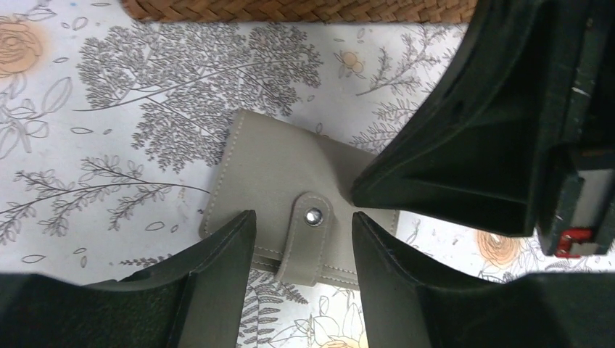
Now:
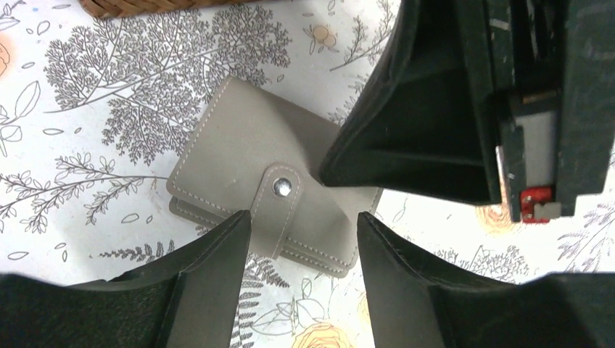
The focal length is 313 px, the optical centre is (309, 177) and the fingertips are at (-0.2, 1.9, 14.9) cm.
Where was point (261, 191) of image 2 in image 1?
[294, 221]
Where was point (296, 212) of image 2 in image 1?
[327, 240]
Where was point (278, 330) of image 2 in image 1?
[294, 347]
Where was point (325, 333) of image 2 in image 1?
out of view
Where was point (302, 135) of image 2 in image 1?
[333, 157]
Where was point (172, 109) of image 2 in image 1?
[204, 118]
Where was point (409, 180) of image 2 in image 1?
[440, 209]
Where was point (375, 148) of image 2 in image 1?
[416, 178]
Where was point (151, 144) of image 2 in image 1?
[181, 152]
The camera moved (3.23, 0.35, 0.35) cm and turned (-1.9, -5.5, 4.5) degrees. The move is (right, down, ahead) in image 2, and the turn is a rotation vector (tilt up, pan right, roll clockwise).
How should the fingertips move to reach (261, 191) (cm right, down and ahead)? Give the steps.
In image 1: (294, 221)
Lens distortion: small
Without the rotation = (294, 221) rotated by (1.9, 5.5, -4.5) degrees = (327, 210)
Parallax in x = 327 - 261 = 66 px
Pixels from centre = 327 - 309 = 18 px
Depth = (focal length * move right - pixels from centre * move ahead) / parallax = (313 * 3.23 - 18 * 0.35) / 66 = (1010.99 - 6.3) / 66 = 1004.69 / 66 = 15.2 cm
Right of the camera = (x - centre x) * depth / focal length = (261 - 309) * 15.2 / 313 = -2.3 cm
Down from the camera = (y - centre y) * depth / focal length = (191 - 177) * 15.2 / 313 = 0.7 cm
From the fingertips = (right, down, depth) - fingertips = (-2.3, 0.7, 15.2) - (-0.2, 1.9, 14.9) = (-2.1, -1.2, 0.3) cm
Between the fingers? maybe
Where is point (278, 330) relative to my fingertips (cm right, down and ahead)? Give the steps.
In image 1: (294, 347)
Lens distortion: small
Without the rotation = (294, 347) rotated by (1.9, 5.5, -4.5) degrees = (337, 334)
Parallax in x = 337 - 278 = 59 px
Pixels from centre = 337 - 309 = 28 px
Depth = (focal length * move right - pixels from centre * move ahead) / parallax = (313 * 3.23 - 28 * 0.35) / 59 = (1010.99 - 9.8) / 59 = 1001.19 / 59 = 17.0 cm
Right of the camera = (x - centre x) * depth / focal length = (278 - 309) * 17.0 / 313 = -1.7 cm
Down from the camera = (y - centre y) * depth / focal length = (330 - 177) * 17.0 / 313 = 8.3 cm
From the fingertips = (right, down, depth) - fingertips = (-1.7, 8.3, 17.0) - (-0.2, 1.9, 14.9) = (-1.5, 6.4, 2.1) cm
Between the fingers? no
